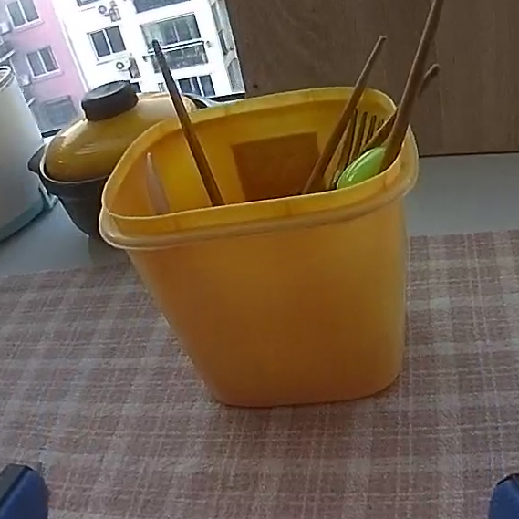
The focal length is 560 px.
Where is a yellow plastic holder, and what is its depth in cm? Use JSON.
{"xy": [281, 299], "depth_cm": 25.0}
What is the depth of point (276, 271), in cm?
23.7
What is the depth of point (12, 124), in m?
0.51
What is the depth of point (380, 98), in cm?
26.9
